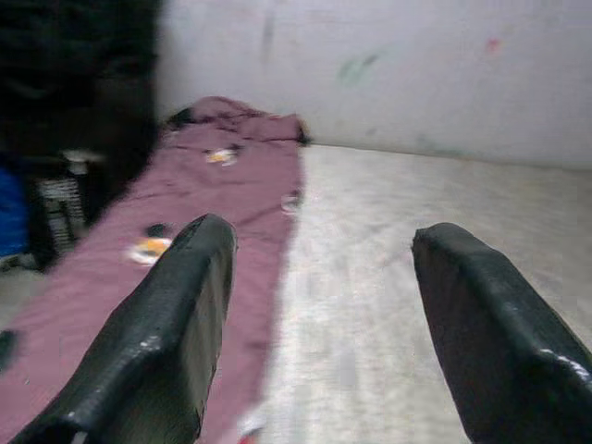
> How far is the point at 307,286 from me, looking through this camera, in inches? Tell me briefly.
Maybe 27.3 inches.
> How far into the scene is the point at 92,168, counting from the camera, in inches? Tell me briefly.
Around 43.6 inches.
> For the point at 548,281 and the point at 461,392, whose distance to the camera is larger? Answer in a sentence.
The farther one is the point at 548,281.
